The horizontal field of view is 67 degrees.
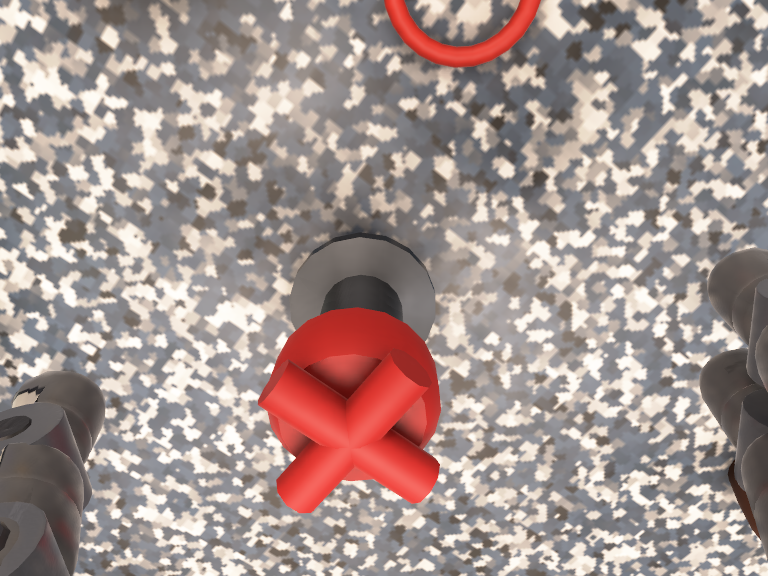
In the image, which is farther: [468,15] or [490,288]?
[490,288]

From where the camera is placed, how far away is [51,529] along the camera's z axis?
8.5 centimetres

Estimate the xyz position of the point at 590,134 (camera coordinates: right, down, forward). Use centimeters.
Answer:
(6.7, -5.0, 18.8)

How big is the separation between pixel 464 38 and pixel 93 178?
0.13 metres

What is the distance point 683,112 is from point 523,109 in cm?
5.1

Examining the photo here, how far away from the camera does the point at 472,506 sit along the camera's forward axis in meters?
0.24

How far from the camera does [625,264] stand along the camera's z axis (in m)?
0.20

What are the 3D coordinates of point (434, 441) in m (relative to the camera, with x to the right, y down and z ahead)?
(0.020, 0.061, 0.231)

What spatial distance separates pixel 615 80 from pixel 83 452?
0.584ft

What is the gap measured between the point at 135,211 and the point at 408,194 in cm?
9.3

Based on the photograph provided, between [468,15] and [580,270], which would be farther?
[580,270]

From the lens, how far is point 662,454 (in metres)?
0.23

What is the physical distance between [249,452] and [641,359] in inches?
6.19

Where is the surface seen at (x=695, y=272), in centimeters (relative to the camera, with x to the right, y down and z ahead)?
(11.1, -0.5, 20.5)

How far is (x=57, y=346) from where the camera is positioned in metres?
0.22

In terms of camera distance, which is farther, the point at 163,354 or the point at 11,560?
the point at 163,354

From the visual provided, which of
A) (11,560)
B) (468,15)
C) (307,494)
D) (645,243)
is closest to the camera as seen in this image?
(11,560)

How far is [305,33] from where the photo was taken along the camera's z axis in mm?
177

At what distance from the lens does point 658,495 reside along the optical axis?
0.24 m

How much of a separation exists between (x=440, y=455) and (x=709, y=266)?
0.12m

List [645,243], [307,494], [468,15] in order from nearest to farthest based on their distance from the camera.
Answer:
[307,494], [468,15], [645,243]

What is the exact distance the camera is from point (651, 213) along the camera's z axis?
19.7 cm

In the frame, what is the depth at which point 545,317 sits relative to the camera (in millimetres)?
211
